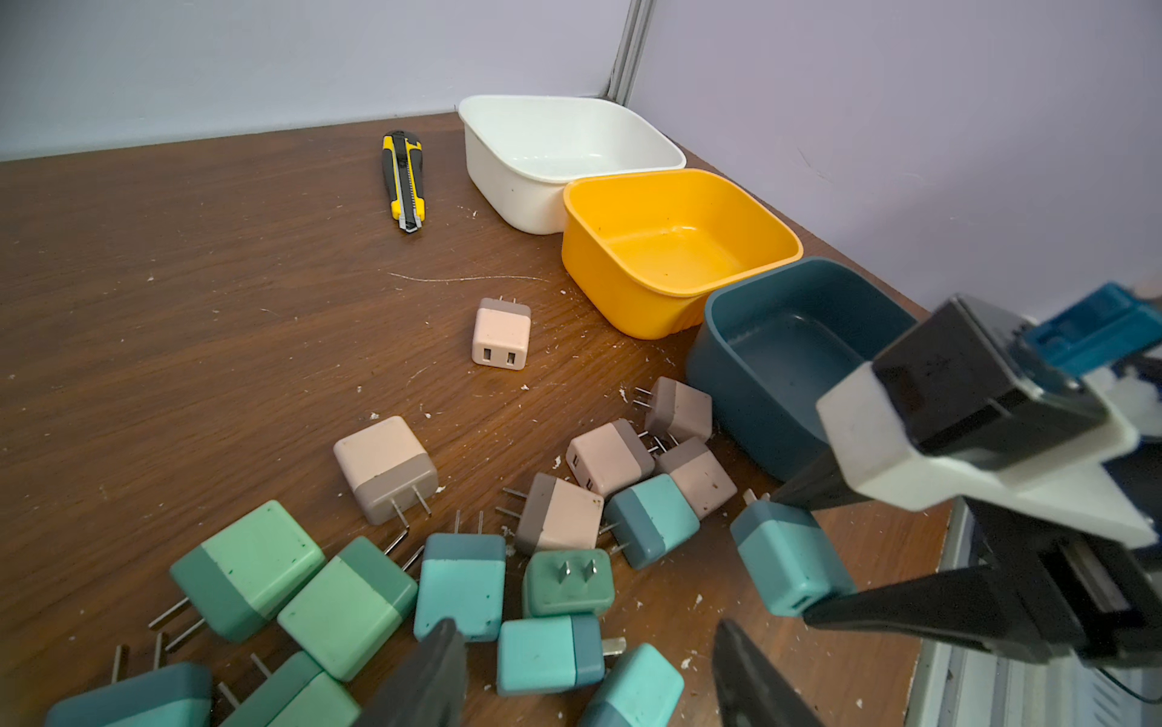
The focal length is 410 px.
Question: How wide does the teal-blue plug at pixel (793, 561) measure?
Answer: approximately 4.1 cm

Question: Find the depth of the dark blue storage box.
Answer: approximately 45.4 cm

